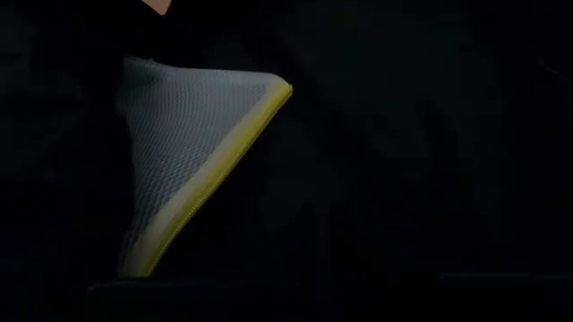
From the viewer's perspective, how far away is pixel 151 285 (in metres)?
0.037

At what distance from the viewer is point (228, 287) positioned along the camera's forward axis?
3.5 centimetres
